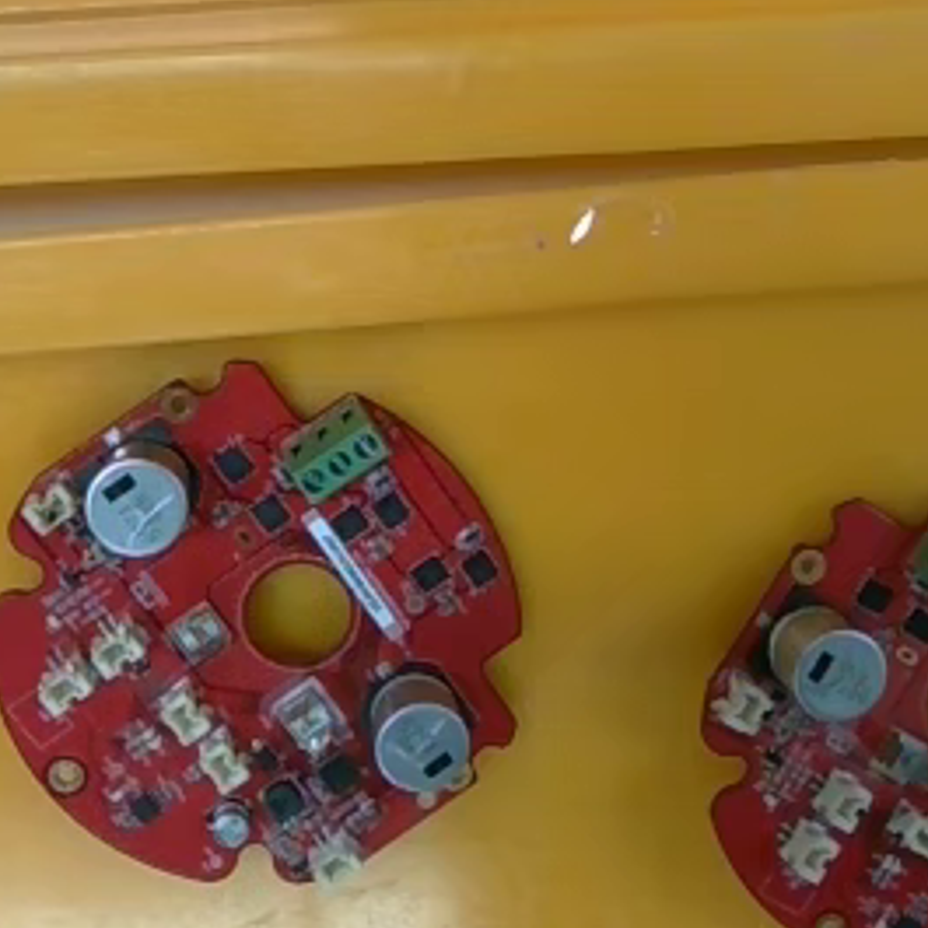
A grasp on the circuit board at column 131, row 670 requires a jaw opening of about 92 millimeters.
